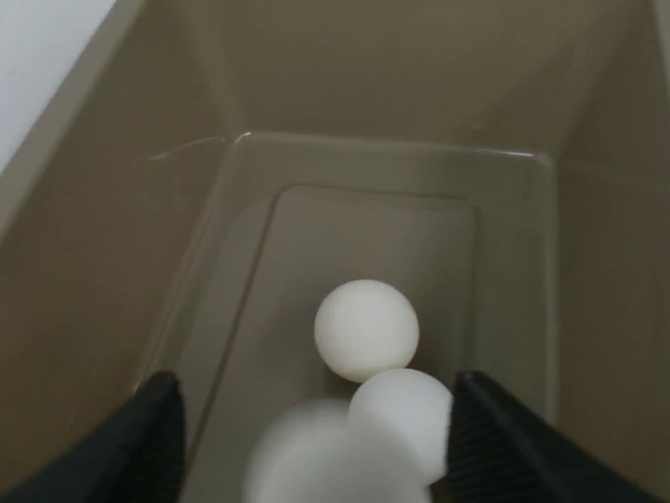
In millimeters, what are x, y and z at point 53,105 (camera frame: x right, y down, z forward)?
(-101, -52, 223)

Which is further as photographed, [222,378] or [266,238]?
[266,238]

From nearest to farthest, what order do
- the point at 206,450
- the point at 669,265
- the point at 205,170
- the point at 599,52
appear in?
the point at 669,265
the point at 206,450
the point at 599,52
the point at 205,170

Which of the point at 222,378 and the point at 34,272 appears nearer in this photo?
the point at 34,272

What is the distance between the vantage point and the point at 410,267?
0.965 ft

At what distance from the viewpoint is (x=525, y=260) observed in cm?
29.2

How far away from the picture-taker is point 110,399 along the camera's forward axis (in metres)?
0.25

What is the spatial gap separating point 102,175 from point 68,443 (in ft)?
0.33

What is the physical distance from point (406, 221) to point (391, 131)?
0.06 meters

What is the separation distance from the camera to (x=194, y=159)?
30.4cm

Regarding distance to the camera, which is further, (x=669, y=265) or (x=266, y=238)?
(x=266, y=238)

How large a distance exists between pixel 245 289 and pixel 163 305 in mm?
38

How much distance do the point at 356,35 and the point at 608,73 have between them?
0.11 metres

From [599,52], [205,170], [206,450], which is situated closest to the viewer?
[206,450]

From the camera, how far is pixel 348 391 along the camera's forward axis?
0.26m

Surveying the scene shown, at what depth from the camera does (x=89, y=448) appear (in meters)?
0.09

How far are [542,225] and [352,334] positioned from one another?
12.5 centimetres

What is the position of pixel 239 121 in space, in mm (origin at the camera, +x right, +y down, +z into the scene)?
(-52, -71, 345)

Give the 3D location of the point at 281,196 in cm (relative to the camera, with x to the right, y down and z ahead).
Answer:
(-2.8, -2.8, 32.6)

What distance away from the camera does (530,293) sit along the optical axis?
28.2cm

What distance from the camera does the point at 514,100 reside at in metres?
0.31

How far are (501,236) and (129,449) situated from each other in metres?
0.24

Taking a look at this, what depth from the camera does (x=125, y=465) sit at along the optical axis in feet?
0.28
